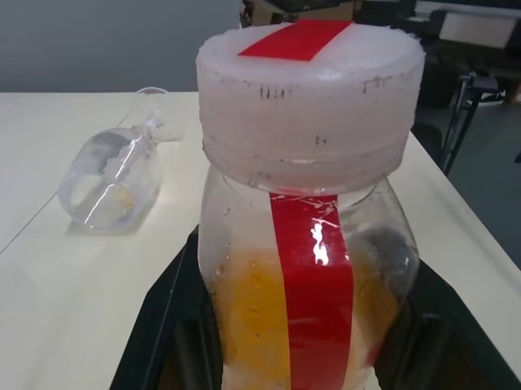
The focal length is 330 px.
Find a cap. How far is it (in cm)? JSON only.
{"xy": [335, 144], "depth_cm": 5.5}
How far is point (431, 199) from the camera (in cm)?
31.1
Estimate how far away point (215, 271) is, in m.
0.064
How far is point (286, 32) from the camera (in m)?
0.070
